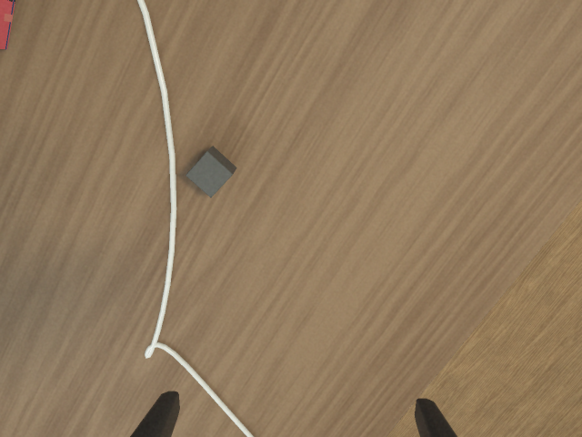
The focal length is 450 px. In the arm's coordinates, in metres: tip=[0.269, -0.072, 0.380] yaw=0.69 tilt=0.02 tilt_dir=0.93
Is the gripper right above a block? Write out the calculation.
Block: at (211, 171)
Where the gripper would land: (294, 157)
Error right in the image ≈ -0.063 m
Error up in the image ≈ -0.007 m
Image right, in the arm's axes = (cos(yaw), sin(yaw)) = (cos(0.69), sin(0.69)) = (0.771, 0.637)
Image up, in the arm's axes = (-sin(yaw), cos(yaw)) = (-0.637, 0.771)
Move = error right × image right + error up × image up = -0.063 × (0.771, 0.637) + (-0.007) × (-0.637, 0.771) = (-0.044, -0.046) m
Goal = tip + move = (0.269, -0.072) + (-0.044, -0.046) = (0.225, -0.118) m
Distance to move = √((-0.044)² + (-0.046)²) = 0.064 m
Lined up (within 0.02 m)? 0.064 ≥ 0.02, so no
